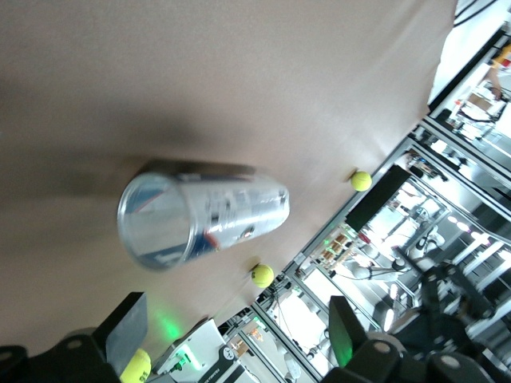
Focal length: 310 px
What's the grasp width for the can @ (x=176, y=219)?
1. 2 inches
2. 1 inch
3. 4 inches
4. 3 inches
4
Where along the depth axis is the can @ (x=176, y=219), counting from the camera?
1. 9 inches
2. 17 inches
1
